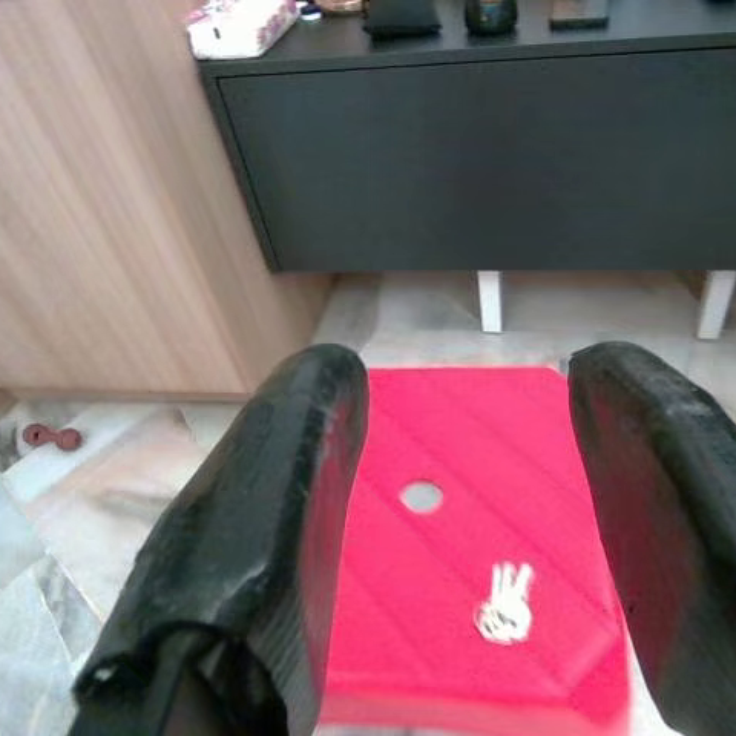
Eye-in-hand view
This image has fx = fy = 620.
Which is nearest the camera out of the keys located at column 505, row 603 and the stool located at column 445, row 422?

Looks like the keys.

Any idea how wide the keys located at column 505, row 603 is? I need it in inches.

Maybe 1.1in.

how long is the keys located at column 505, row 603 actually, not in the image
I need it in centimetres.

Somewhere around 5.0cm.

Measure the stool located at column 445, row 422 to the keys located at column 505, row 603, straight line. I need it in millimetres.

They're about 157mm apart.

